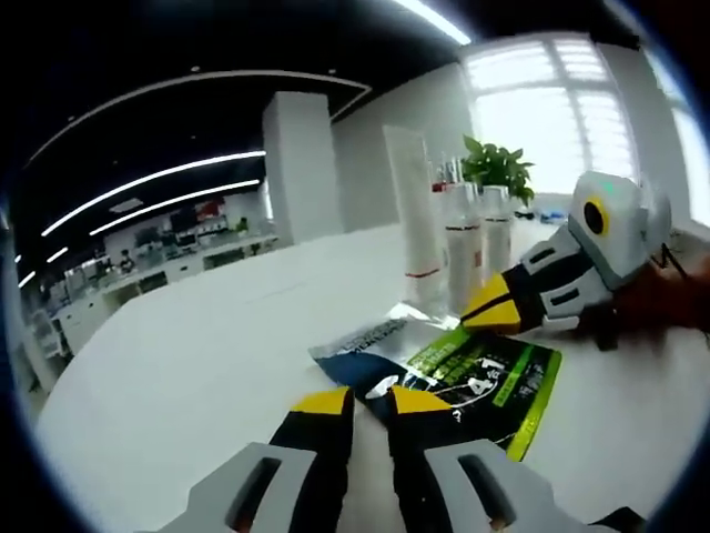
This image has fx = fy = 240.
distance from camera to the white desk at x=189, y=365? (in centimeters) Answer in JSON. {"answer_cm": 17.1}
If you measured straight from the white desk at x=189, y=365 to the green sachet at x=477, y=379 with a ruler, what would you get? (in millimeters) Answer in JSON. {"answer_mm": 247}
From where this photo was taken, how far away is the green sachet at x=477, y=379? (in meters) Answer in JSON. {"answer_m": 0.125}
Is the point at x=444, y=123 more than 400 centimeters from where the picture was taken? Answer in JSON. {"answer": false}
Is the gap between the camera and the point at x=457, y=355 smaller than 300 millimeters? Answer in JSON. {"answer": true}
